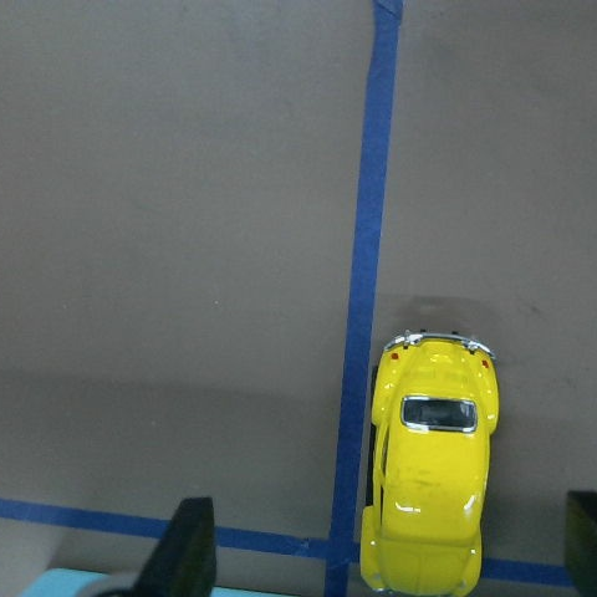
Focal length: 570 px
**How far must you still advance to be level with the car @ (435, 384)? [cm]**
The car @ (435, 384): 4.5cm.

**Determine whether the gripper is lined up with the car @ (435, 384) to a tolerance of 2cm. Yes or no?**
no

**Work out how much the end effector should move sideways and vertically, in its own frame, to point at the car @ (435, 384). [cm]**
Move 2.0cm to the right and 2.4cm up.

